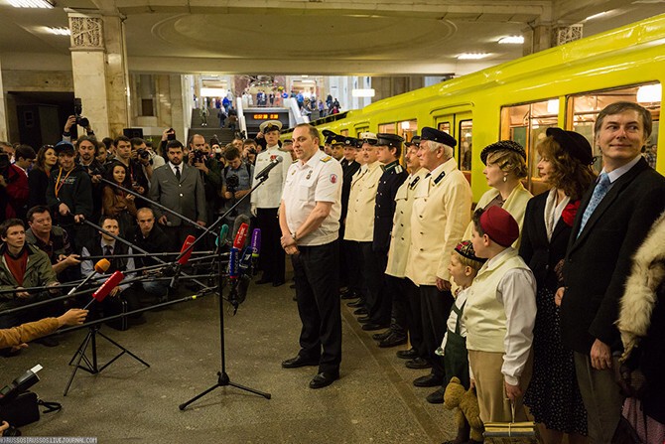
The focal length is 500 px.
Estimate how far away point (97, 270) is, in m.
3.023
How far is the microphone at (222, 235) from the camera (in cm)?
344.3
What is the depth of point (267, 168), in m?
3.621
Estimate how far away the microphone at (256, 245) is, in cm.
354.7
